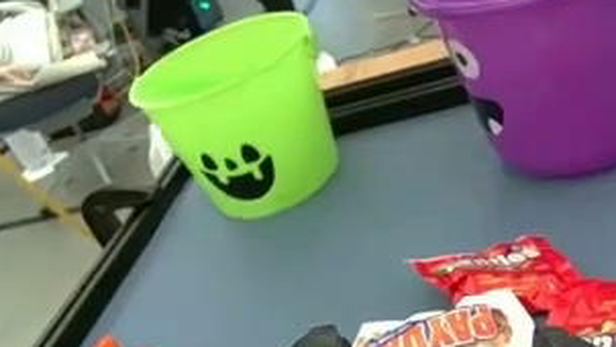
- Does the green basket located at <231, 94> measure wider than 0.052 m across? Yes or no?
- yes
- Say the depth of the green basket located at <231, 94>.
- ~0.448 m
